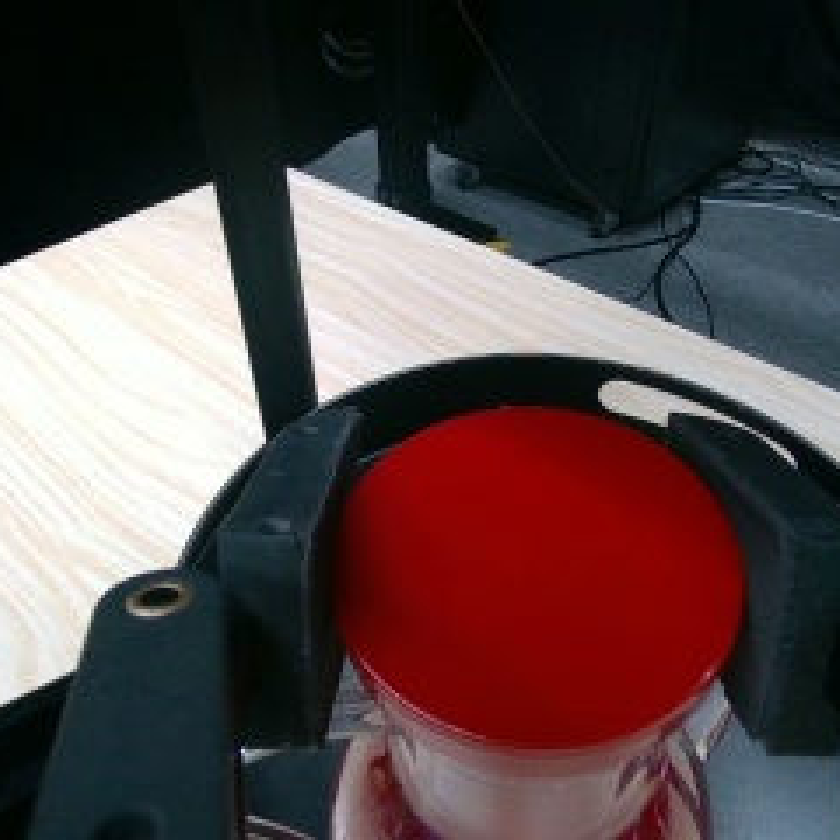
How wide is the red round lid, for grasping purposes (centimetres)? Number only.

4.1

